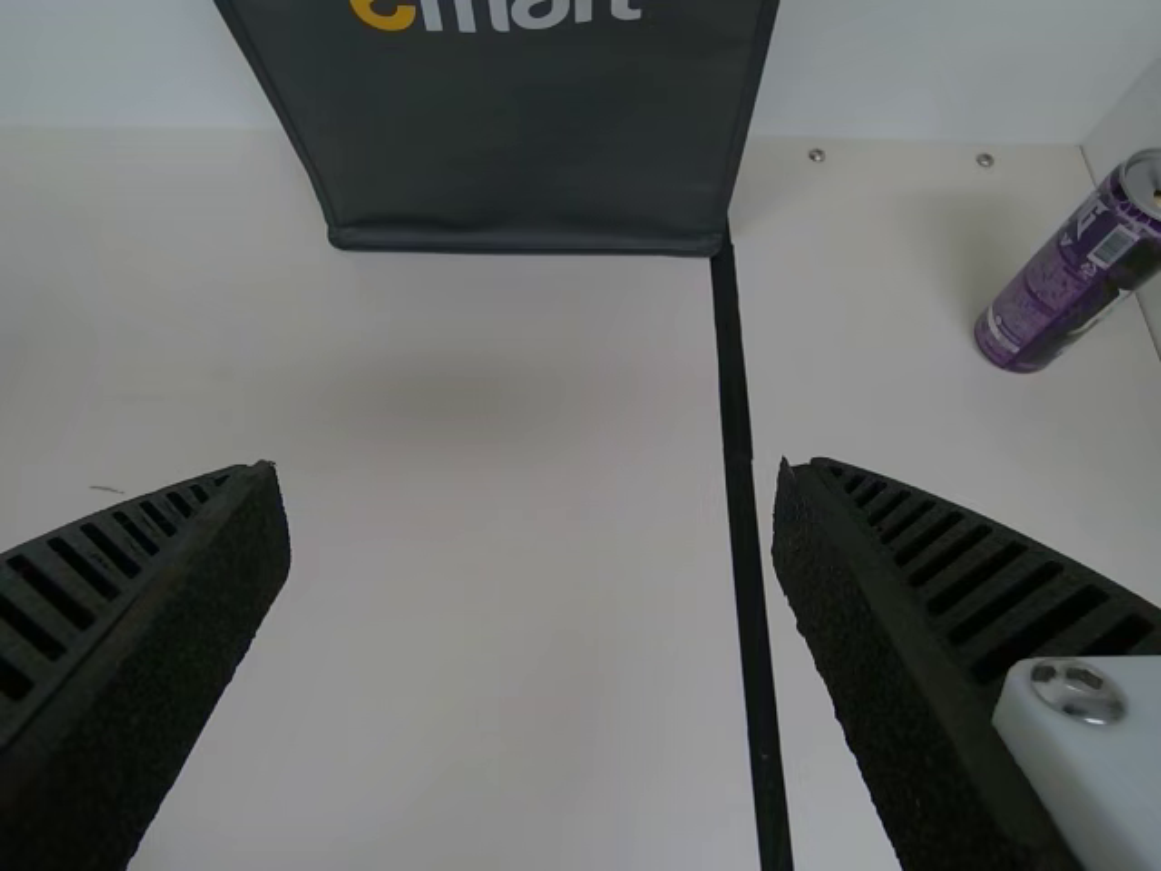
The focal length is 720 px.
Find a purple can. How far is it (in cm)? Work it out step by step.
Pixel: (1071, 273)
Endpoints: (1052, 234), (1122, 297)
Size in the image = sqrt((1122 - 1052)^2 + (297 - 234)^2) = 94 px
Actual size: about 5.4 cm
Depth = focal length * actual size / size in the image = 720 * 5.4 / 94 = 41.4 cm
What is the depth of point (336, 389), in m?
0.49
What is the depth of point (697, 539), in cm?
44.9
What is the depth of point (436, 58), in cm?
40.3
